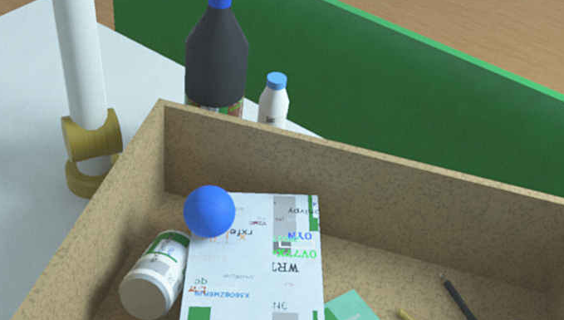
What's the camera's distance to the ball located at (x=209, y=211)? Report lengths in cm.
81.5
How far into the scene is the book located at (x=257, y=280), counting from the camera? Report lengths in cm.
81.2
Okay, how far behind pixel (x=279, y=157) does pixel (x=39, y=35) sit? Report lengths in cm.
38.4
